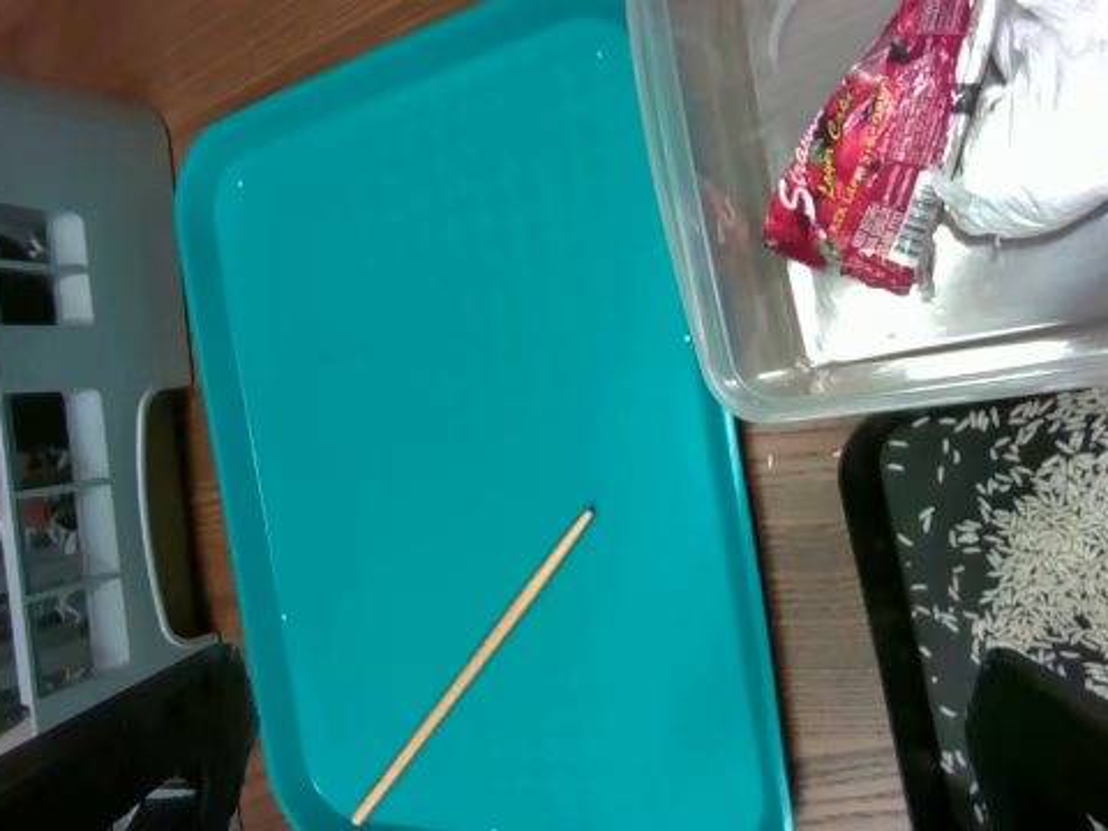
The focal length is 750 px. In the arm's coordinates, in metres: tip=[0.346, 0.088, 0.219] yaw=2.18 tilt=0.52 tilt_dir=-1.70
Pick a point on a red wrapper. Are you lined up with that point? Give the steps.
Red wrapper: at (852, 211)
Going straight down, the gripper lands at: (827, 454)
Offset right in the image ≈ 0.009 m
Offset up in the image ≈ 0.093 m
Image right, in the arm's axes = (cos(yaw), sin(yaw)) = (cos(2.18), sin(2.18)) = (-0.572, 0.820)
Image up, in the arm's axes = (-sin(yaw), cos(yaw)) = (-0.820, -0.572)
Move = offset right * image right + offset up * image up = 0.009 * (-0.572, 0.820) + 0.093 * (-0.820, -0.572) = (-0.081, -0.046) m
New position = tip + move = (0.346, 0.088) + (-0.081, -0.046) = (0.265, 0.042) m
Distance to move = sqrt((-0.081)^2 + (-0.046)^2) = 0.093 m
Lined up (within 0.02 m)? 0.093 >= 0.02, so no
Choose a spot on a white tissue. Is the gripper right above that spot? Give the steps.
White tissue: at (1083, 107)
Going straight down, the gripper lands at: (827, 454)
Offset right in the image ≈ 0.076 m
Offset up in the image ≈ 0.116 m
Image right, in the arm's axes = (cos(yaw), sin(yaw)) = (cos(2.18), sin(2.18)) = (-0.572, 0.820)
Image up, in the arm's axes = (-sin(yaw), cos(yaw)) = (-0.820, -0.572)
Move = offset right * image right + offset up * image up = 0.076 * (-0.572, 0.820) + 0.116 * (-0.820, -0.572) = (-0.139, -0.004) m
New position = tip + move = (0.346, 0.088) + (-0.139, -0.004) = (0.207, 0.084) m
Distance to move = sqrt((-0.139)^2 + (-0.004)^2) = 0.139 m
Lined up (within 0.02 m)? 0.139 >= 0.02, so no
